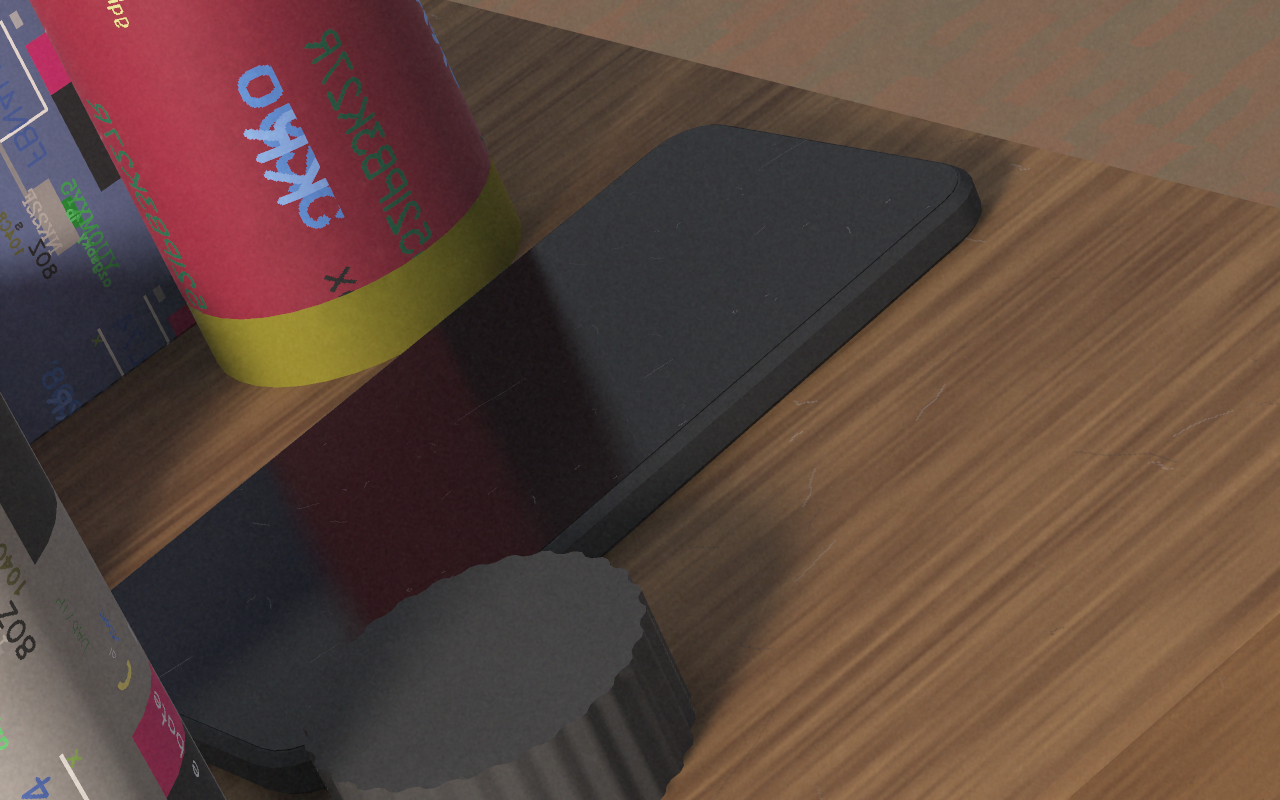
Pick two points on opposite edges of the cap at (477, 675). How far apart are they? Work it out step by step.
Actual size: about 5.3 cm
Edges: (322, 675), (681, 675)
Size in pixels = 681 - 322 = 359 px
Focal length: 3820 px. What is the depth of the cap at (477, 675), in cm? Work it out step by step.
Distance from the camera = focal length * actual size / size in pixels = 3820 * 5.3 / 359 = 56.4 cm
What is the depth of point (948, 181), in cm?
62.8
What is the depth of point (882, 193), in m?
0.633
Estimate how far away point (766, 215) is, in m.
0.642
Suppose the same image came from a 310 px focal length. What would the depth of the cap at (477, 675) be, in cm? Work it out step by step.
Distance from the camera = focal length * actual size / size in pixels = 310 * 5.3 / 359 = 4.6 cm
